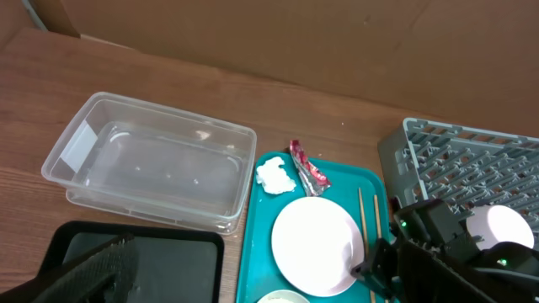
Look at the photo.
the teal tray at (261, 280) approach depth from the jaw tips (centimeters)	27
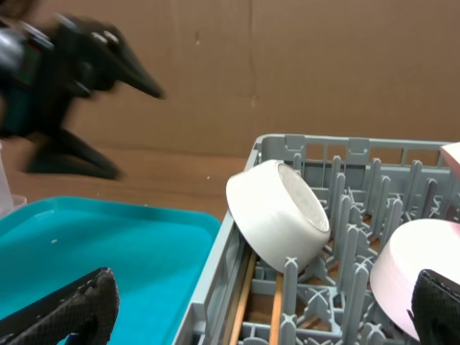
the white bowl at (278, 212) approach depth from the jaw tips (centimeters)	16
